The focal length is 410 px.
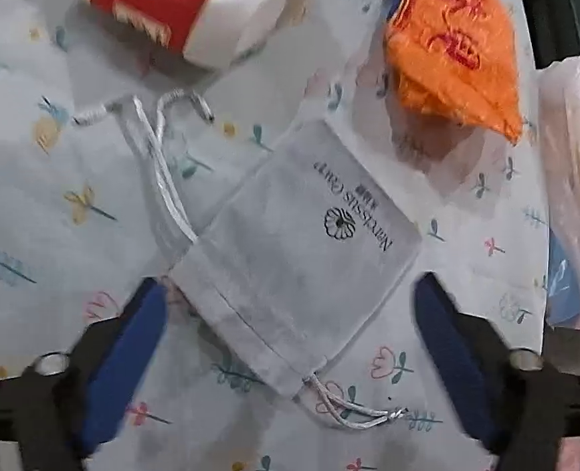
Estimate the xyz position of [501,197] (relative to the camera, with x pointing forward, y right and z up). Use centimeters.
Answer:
(21.4, 12.1, 1.8)

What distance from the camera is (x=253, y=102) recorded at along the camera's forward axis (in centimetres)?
16.7

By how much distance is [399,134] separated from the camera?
19.2cm

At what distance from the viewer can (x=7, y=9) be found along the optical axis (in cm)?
12.9

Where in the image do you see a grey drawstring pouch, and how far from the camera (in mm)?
(300, 243), 168 mm

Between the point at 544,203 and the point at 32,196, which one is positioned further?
the point at 544,203

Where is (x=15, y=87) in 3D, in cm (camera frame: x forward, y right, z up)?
(13.0, -11.1, 5.4)

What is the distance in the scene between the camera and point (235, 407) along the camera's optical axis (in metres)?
0.152

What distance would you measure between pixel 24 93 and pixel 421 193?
0.603 ft

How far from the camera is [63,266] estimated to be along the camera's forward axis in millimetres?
134

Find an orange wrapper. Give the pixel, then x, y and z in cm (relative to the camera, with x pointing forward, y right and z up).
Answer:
[453, 56], at (19.3, 8.9, 9.3)

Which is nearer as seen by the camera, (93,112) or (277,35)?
(93,112)

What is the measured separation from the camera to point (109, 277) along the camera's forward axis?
14.0cm

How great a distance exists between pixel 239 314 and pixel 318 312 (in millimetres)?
33

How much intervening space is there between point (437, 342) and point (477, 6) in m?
0.197

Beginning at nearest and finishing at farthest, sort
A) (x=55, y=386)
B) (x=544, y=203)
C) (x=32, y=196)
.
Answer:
(x=55, y=386), (x=32, y=196), (x=544, y=203)

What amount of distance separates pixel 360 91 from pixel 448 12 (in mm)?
75

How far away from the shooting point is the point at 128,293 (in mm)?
142

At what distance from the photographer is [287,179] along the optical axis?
169 mm
